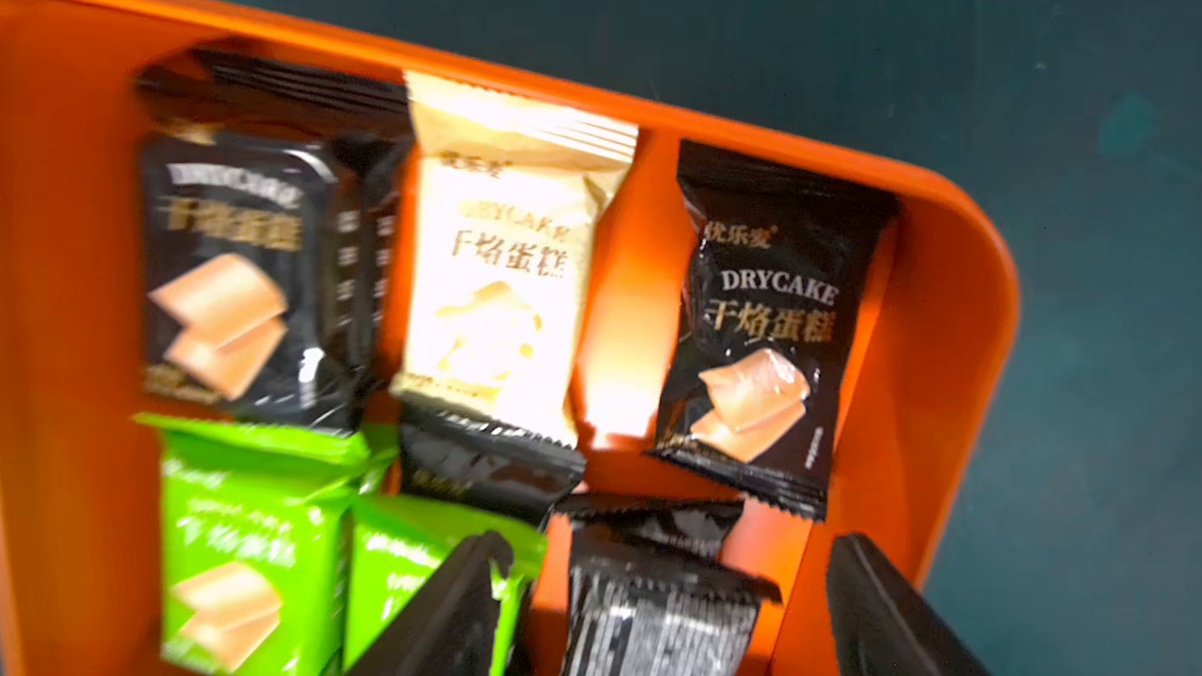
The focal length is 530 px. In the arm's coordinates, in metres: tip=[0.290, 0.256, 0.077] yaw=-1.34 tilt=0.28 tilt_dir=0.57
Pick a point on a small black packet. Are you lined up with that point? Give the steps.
Small black packet: pixel (679, 523)
Spot straight below the gripper: (660, 442)
Error right in the image ≈ 0.006 m
Error up in the image ≈ -0.022 m
Image right, in the arm's axes = (cos(yaw), sin(yaw)) = (cos(-1.34), sin(-1.34)) = (0.229, -0.973)
Image up, in the arm's axes = (-sin(yaw), cos(yaw)) = (0.973, 0.229)
Move = error right * image right + error up * image up = 0.006 * (0.229, -0.973) + (-0.022) * (0.973, 0.229) = (-0.020, -0.011) m
Target = tip + move = (0.290, 0.256) + (-0.020, -0.011) = (0.270, 0.245) m
Distance to move = sqrt((-0.020)^2 + (-0.011)^2) = 0.023 m
Lined up (within 0.02 m)? 0.023 >= 0.02, so no
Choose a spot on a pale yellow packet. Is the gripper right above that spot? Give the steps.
Pale yellow packet: pixel (523, 162)
Spot straight below the gripper: (660, 442)
Error right in the image ≈ -0.035 m
Error up in the image ≈ 0.069 m
Image right, in the arm's axes = (cos(yaw), sin(yaw)) = (cos(-1.34), sin(-1.34)) = (0.229, -0.973)
Image up, in the arm's axes = (-sin(yaw), cos(yaw)) = (0.973, 0.229)
Move = error right * image right + error up * image up = -0.035 * (0.229, -0.973) + 0.069 * (0.973, 0.229) = (0.059, 0.050) m
Target = tip + move = (0.290, 0.256) + (0.059, 0.050) = (0.349, 0.306) m
Distance to move = sqrt(0.059^2 + 0.050^2) = 0.077 m
Lined up (within 0.02 m)? 0.077 >= 0.02, so no
